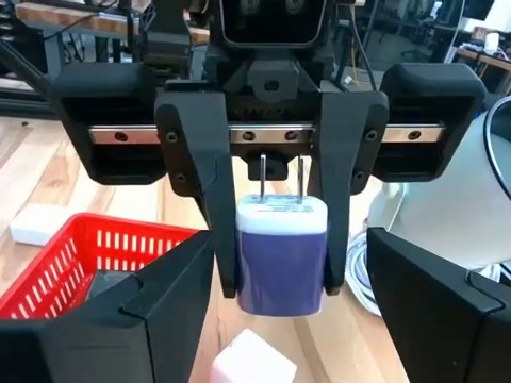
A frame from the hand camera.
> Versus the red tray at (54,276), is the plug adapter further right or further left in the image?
right
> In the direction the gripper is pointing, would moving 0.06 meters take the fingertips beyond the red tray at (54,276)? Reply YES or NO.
NO
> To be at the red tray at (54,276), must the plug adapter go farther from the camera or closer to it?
farther
